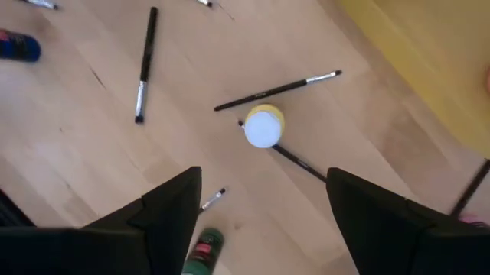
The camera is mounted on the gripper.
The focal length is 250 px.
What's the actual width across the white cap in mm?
27 millimeters
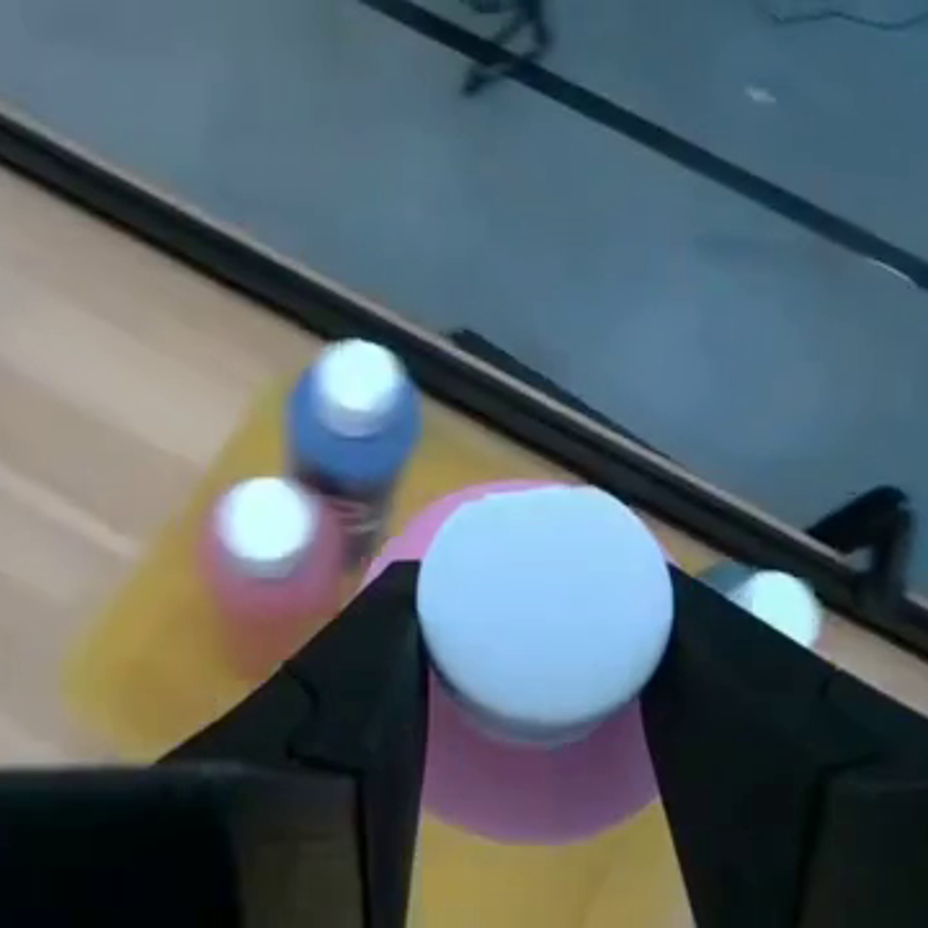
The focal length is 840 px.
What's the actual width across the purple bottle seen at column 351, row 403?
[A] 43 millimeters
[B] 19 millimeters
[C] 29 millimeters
[A]
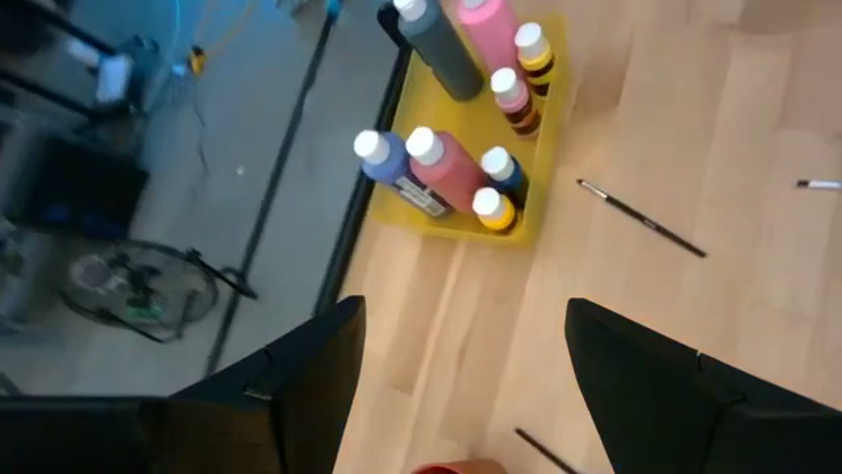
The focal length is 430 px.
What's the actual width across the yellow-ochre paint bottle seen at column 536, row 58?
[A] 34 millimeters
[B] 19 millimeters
[A]
